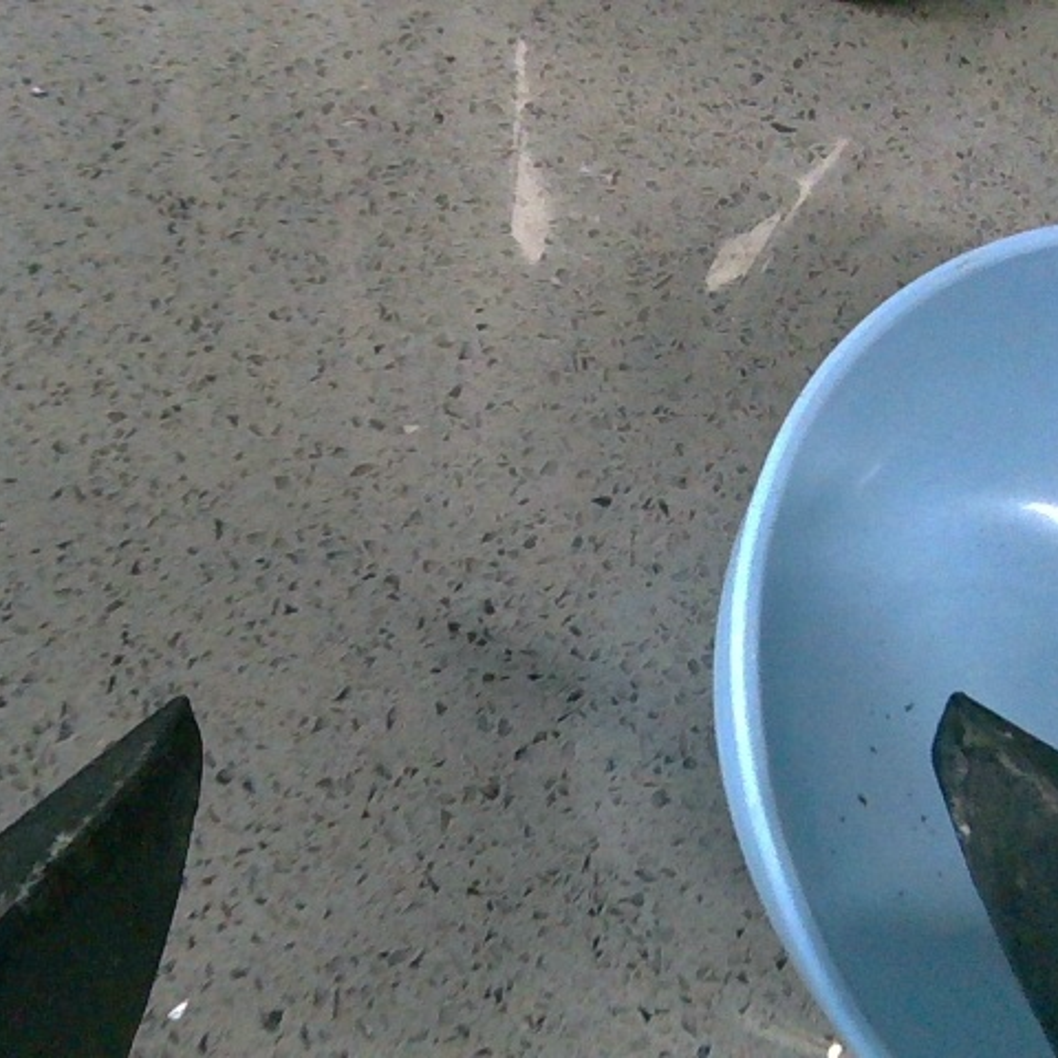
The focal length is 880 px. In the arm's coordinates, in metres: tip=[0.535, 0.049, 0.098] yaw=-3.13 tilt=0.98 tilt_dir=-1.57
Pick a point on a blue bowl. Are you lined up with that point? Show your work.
Blue bowl: at (964, 527)
Spot straight below the gripper: (514, 801)
Gap right in the image ≈ 0.085 m
Gap up in the image ≈ 0.051 m
Image right, in the arm's axes = (cos(yaw), sin(yaw)) = (cos(-3.13), sin(-3.13)) = (-1.000, -0.012)
Image up, in the arm's axes = (-sin(yaw), cos(yaw)) = (0.012, -1.000)
Move = gap right · image right + gap up · image up = 0.085 · (-1.000, -0.012) + 0.051 · (0.012, -1.000) = (-0.084, -0.052) m
New position = tip + move = (0.535, 0.049) + (-0.084, -0.052) = (0.451, -0.003) m
Length of the move = √((-0.084)² + (-0.052)²) = 0.099 m
Lined up (within 0.02 m)? 0.099 ≥ 0.02, so no
